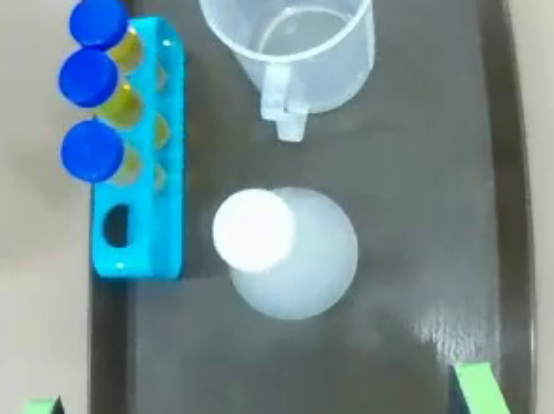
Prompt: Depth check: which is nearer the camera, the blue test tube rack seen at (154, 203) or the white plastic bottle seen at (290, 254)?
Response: white plastic bottle

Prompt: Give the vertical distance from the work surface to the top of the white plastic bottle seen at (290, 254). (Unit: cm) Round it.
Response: 15

